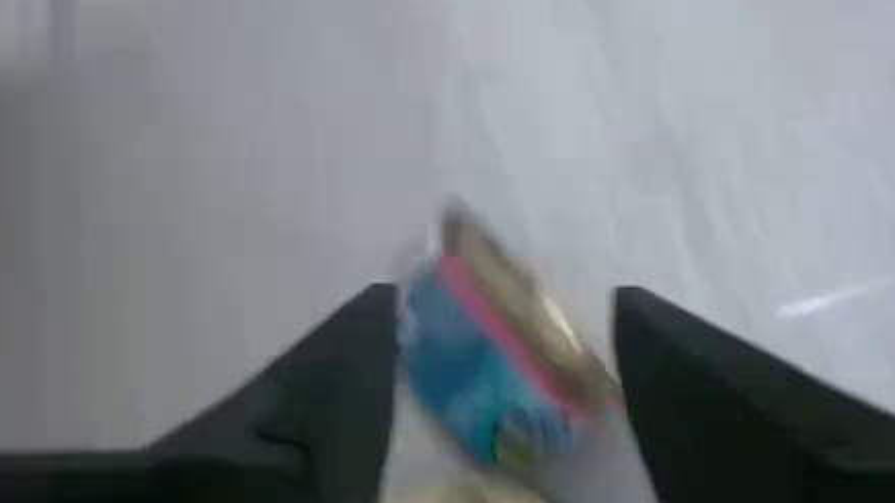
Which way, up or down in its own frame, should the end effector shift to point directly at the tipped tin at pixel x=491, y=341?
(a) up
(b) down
(b)
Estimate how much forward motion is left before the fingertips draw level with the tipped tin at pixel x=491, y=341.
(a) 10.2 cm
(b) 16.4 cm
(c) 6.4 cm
(c)
